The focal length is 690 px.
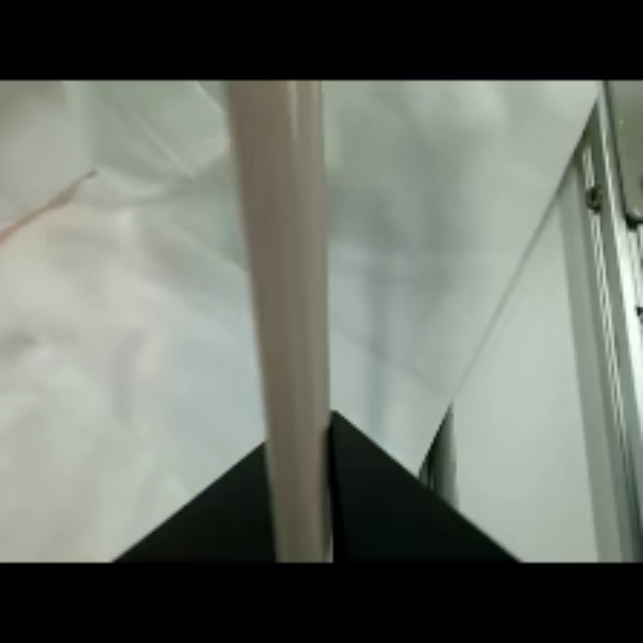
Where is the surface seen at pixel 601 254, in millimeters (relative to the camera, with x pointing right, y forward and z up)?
(132, 303, 35)

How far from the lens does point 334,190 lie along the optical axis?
0.895ft

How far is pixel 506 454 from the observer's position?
0.881 ft

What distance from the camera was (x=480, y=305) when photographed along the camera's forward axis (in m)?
0.280

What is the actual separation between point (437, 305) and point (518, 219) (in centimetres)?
5.7

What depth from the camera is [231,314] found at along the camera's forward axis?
249 millimetres

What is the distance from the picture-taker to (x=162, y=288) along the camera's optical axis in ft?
0.801

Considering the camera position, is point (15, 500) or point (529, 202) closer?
point (15, 500)

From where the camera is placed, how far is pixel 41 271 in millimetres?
233

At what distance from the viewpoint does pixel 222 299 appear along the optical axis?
25.0 centimetres

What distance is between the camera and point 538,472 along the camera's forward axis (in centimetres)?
27.1

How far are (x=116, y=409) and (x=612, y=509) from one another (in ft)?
0.650

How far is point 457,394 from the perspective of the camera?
26.8cm

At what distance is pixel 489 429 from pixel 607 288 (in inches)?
3.42

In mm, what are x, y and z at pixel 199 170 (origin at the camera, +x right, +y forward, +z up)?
(-38, 259, 61)

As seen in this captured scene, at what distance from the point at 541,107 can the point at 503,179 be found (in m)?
0.041

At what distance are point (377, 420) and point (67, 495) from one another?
11.1cm

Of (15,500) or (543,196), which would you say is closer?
(15,500)

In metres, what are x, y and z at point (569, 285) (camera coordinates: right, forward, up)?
(0.116, 0.296, 0.020)

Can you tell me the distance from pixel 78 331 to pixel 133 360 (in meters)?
0.020
